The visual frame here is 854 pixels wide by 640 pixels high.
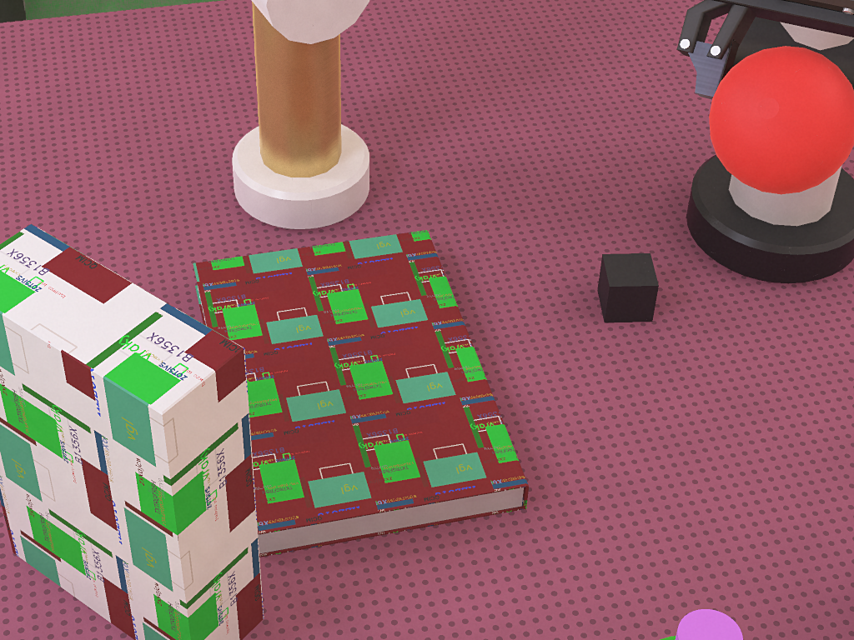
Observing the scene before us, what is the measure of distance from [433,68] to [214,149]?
0.687 ft

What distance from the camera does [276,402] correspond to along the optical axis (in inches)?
39.35

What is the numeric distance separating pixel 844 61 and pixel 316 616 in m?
0.49

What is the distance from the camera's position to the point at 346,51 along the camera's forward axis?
4.376ft

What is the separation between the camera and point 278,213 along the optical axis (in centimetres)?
114.7

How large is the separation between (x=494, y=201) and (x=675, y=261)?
14.6 cm

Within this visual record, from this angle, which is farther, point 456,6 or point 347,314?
point 456,6

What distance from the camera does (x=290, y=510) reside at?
93.5 centimetres

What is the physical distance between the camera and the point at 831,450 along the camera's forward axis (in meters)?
1.01

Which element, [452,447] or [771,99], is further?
[452,447]

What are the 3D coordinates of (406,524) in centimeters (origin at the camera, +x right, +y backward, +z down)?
(-1.2, -95.4, 12.5)

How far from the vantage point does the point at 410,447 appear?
3.198ft

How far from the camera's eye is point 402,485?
0.95 meters

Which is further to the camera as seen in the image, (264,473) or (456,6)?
(456,6)

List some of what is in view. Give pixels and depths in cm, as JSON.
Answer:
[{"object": "block", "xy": [627, 287], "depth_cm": 107.4}]

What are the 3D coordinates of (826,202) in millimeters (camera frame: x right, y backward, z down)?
(287, -1124, -84)

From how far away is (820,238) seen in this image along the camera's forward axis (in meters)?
1.11

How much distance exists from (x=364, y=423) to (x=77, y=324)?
0.27 meters
